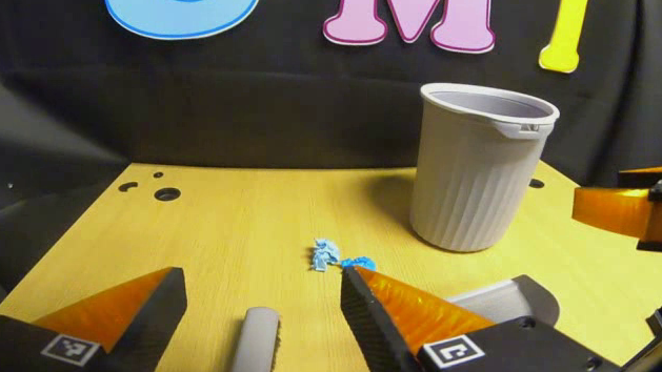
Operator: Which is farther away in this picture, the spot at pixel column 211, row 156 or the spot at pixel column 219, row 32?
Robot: spot at pixel column 211, row 156
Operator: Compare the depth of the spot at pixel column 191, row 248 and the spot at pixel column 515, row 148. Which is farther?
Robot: spot at pixel column 191, row 248
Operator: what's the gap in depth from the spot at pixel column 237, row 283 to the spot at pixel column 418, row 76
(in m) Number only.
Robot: 0.178
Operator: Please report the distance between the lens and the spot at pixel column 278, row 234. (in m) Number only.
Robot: 0.562
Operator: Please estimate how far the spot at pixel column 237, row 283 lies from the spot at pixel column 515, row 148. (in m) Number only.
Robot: 0.427
